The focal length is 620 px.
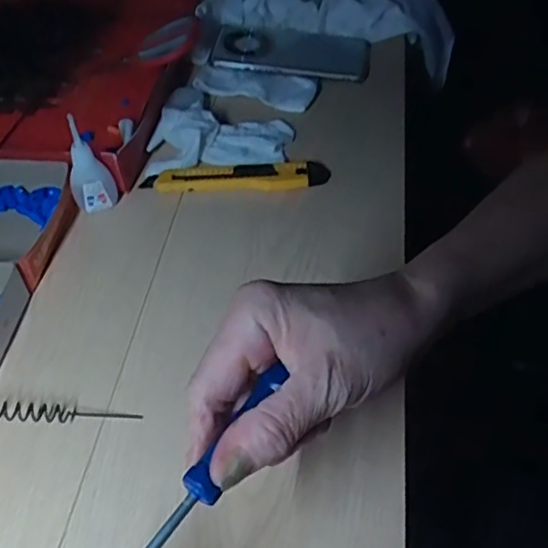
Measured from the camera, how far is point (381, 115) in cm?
59.1

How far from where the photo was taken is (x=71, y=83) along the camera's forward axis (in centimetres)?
64.5

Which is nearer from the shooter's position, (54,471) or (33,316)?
(54,471)

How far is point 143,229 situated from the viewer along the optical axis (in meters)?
0.514

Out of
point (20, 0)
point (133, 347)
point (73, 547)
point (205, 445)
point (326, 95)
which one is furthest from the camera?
point (20, 0)

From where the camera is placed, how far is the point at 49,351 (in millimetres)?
445

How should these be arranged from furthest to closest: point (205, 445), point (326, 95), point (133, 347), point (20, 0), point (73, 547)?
point (20, 0), point (326, 95), point (133, 347), point (73, 547), point (205, 445)

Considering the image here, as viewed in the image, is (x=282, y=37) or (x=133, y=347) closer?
(x=133, y=347)

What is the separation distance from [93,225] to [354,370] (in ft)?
1.085

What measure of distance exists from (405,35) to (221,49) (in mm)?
216

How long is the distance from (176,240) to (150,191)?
0.192 feet

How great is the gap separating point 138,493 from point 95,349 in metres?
0.113

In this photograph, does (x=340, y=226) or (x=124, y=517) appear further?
(x=340, y=226)

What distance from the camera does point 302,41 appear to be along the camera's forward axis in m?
0.679

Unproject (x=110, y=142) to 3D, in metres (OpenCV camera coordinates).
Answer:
(-0.158, -0.127, 0.590)

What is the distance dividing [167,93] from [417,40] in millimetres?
302

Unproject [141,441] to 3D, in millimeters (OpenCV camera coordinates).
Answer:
(-85, 107, 397)

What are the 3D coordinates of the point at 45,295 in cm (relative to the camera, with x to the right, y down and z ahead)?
(-18.0, 1.7, 48.3)

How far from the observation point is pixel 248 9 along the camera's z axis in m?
0.698

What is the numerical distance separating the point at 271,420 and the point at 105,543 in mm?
163

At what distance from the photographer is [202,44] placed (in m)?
0.657

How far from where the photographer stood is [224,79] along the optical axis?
0.631 metres

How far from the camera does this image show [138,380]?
16.63 inches
